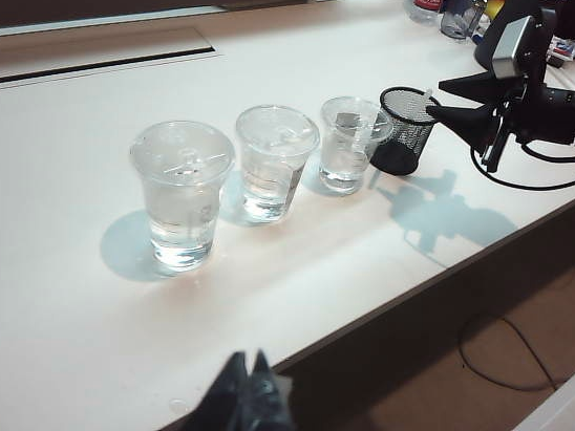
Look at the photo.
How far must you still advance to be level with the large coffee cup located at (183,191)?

30.1 cm in the pointing direction.

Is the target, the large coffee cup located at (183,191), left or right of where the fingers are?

Left.

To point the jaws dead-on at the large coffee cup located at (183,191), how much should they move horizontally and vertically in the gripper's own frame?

It's 9.4 cm left and 13.5 cm down in the gripper's frame.

